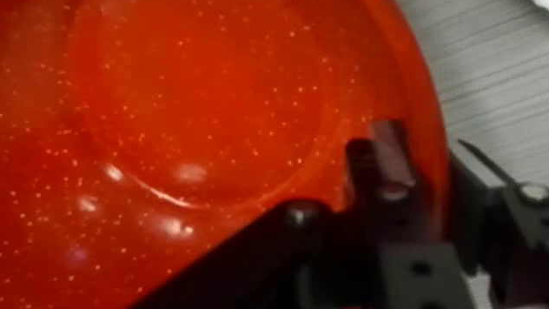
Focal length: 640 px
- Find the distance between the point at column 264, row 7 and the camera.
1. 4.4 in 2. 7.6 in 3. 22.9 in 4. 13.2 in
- 2
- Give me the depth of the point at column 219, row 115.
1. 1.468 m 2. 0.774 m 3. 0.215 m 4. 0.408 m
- 3
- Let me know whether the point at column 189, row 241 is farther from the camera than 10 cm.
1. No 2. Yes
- 2
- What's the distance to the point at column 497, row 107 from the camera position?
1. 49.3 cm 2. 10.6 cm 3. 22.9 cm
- 3
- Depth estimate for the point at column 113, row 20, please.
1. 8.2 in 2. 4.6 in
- 1
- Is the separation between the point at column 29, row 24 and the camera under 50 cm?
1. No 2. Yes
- 2
